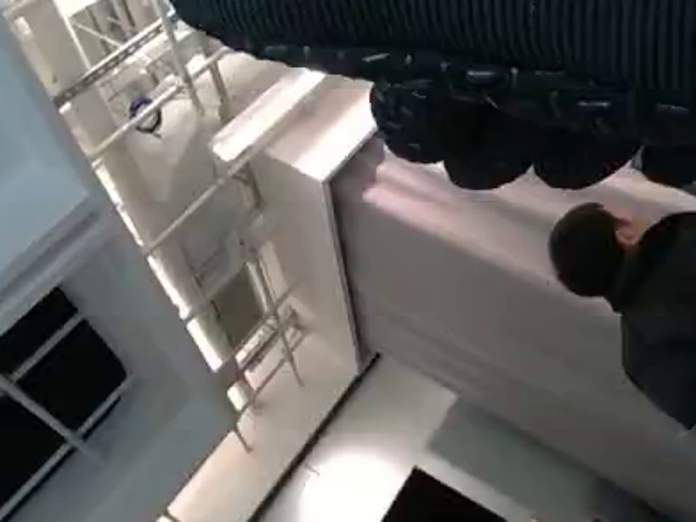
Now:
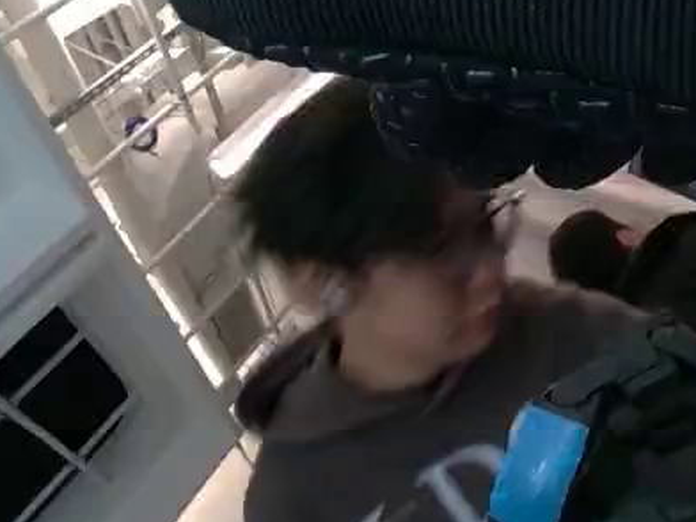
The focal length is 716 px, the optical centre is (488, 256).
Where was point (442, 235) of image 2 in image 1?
moved
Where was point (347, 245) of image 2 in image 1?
moved
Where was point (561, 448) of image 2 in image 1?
moved
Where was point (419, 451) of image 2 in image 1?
moved
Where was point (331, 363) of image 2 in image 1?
moved
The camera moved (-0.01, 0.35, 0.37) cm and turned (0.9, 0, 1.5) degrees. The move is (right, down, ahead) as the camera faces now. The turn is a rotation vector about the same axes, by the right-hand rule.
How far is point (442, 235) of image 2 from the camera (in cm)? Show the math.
In image 1: it moved, so can't triangulate
Depth by eye: about 40.1 cm
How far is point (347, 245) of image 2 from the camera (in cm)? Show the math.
In image 1: it moved, so can't triangulate
Depth by eye: about 40.0 cm
